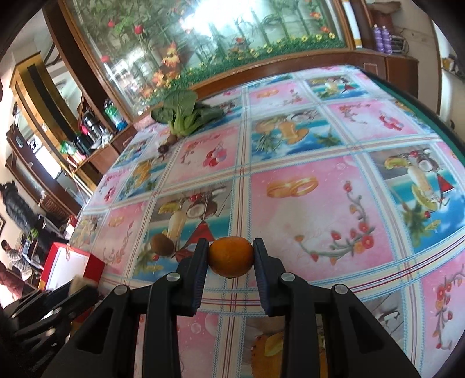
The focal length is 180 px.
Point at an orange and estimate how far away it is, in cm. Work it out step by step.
Position in the image: (230, 253)
Endpoints: (230, 236), (230, 278)
Size in the image = 278 - 236 = 42 px
Physical size ~ 2.6 cm
Depth = focal length * physical size / size in the image = 180 * 2.6 / 42 = 11.1 cm
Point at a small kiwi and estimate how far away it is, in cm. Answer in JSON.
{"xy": [162, 246], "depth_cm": 16.3}
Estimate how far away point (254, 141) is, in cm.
24.5
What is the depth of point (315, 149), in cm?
18.8
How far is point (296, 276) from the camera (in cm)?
7.6
